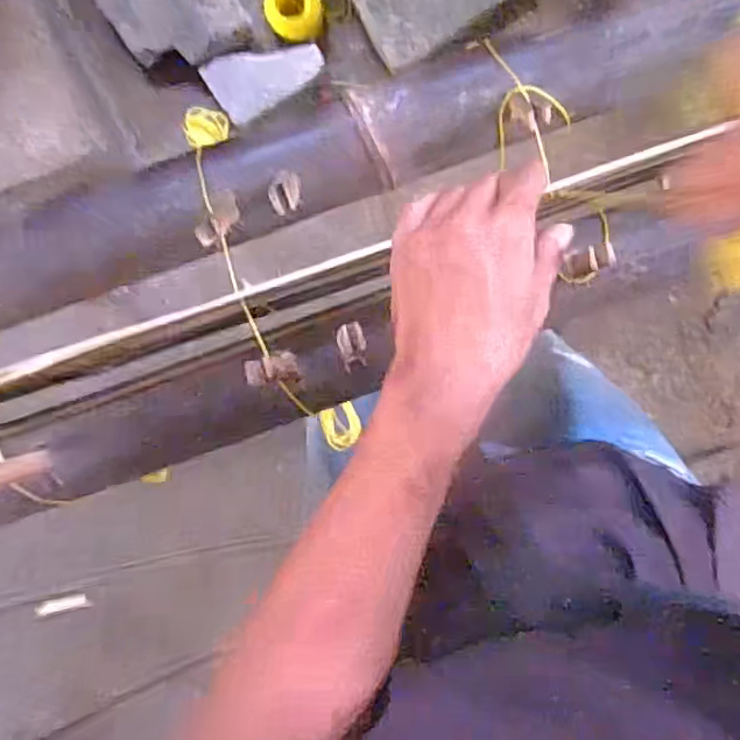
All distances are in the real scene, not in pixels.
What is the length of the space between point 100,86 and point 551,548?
111.0 cm

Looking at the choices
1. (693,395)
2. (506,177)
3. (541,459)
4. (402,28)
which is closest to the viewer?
(506,177)

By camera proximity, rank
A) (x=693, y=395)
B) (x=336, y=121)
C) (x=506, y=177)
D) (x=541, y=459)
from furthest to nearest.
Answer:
(x=693, y=395) > (x=541, y=459) > (x=336, y=121) > (x=506, y=177)

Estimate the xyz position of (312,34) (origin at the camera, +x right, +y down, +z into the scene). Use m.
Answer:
(-0.092, -0.584, 1.126)

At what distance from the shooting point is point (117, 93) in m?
1.164

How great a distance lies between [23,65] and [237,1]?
0.357 m

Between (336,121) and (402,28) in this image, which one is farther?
(402,28)

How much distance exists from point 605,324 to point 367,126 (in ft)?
3.346

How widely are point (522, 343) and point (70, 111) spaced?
3.241ft

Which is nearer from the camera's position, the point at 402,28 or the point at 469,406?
the point at 469,406

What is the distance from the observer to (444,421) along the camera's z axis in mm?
307

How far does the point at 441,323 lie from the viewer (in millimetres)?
312

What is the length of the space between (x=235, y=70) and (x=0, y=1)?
35.1cm

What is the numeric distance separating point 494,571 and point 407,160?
0.241 m

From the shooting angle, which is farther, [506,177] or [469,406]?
[506,177]

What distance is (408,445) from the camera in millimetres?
306

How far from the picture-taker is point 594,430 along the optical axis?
504 millimetres

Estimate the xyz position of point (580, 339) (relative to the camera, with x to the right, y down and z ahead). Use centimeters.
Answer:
(42.3, -6.4, 128.3)

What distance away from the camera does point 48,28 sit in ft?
3.526

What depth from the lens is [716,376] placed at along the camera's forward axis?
4.380ft

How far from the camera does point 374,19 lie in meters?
1.137

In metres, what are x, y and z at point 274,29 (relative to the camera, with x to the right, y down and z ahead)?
(-0.157, -0.588, 1.123)

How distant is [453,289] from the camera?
31.2cm
